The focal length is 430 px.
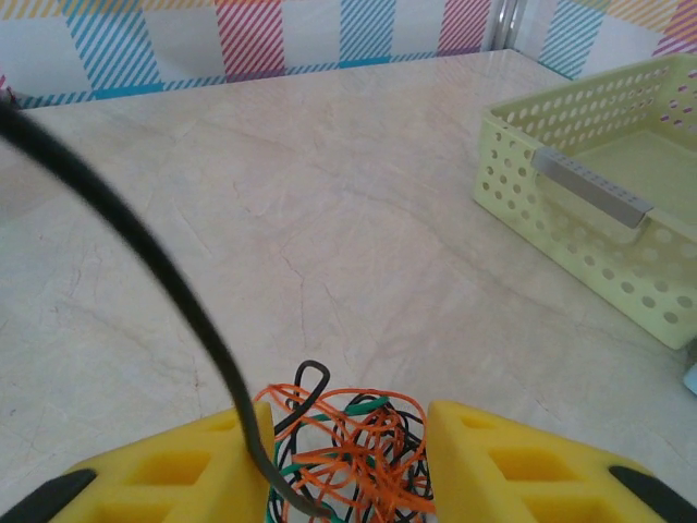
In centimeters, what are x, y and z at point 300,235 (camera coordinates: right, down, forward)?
(-3.5, -2.2, 34.3)

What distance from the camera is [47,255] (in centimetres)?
31.7

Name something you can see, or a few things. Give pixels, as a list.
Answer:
- black cable (162,272)

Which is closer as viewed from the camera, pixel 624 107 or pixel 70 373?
pixel 70 373

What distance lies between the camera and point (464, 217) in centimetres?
36.5

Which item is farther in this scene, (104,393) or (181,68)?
(181,68)

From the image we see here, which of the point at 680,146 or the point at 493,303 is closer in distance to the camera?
the point at 493,303

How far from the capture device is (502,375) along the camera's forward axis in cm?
25.7

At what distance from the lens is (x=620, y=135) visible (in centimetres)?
46.1

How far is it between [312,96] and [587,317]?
39.9 centimetres

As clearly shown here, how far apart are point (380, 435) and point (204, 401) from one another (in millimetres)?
104

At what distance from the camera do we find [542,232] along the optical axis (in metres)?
0.32

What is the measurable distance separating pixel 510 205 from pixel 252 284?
0.693 feet

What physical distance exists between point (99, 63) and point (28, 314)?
39.9 centimetres

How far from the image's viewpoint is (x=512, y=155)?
1.031ft

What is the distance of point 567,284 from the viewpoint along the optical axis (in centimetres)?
31.1

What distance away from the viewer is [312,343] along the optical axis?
0.27m

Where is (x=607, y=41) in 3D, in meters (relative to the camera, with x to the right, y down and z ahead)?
(0.351, -0.294, 0.564)
